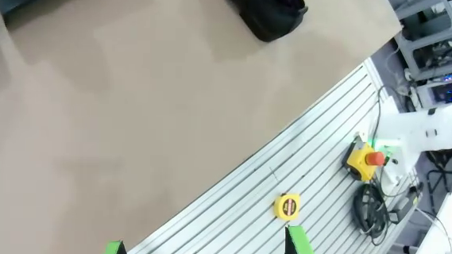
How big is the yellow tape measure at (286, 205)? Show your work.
Actual span ≈ 6.1 cm
Opposite edges: (286, 194), (286, 221)
Span in the image = 221 - 194 = 27 px
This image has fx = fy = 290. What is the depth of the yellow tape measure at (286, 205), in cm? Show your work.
Distance from the camera = focal length * actual span / span in the image = 290 * 6.1 / 27 = 65.5 cm
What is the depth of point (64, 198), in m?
0.36
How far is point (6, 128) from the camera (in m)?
0.33
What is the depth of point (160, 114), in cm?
40.9
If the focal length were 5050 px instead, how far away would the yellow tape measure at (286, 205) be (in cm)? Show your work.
Distance from the camera = focal length * actual span / span in the image = 5050 * 6.1 / 27 = 1140.9 cm
